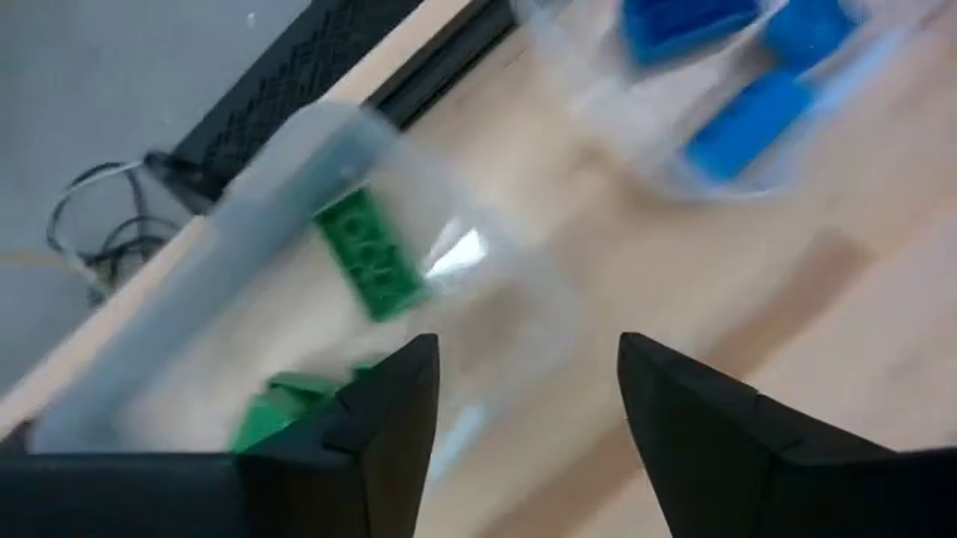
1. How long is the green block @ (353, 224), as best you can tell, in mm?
Around 64 millimeters
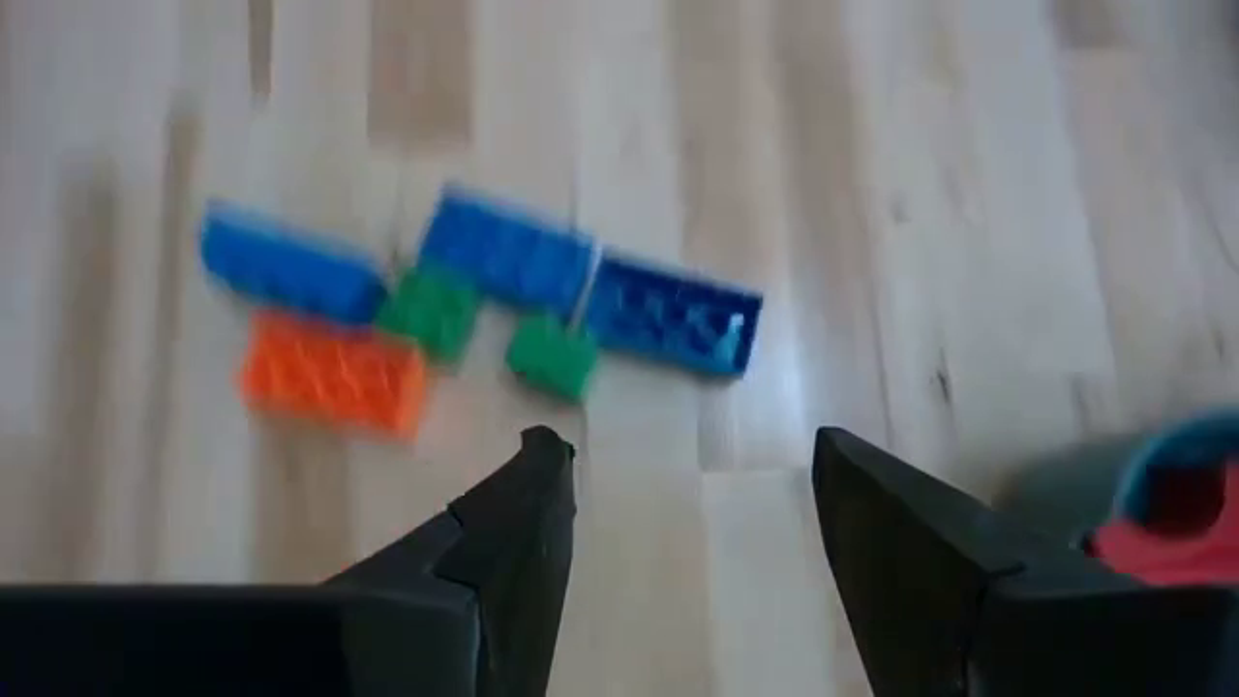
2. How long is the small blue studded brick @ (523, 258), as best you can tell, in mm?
Around 64 millimeters
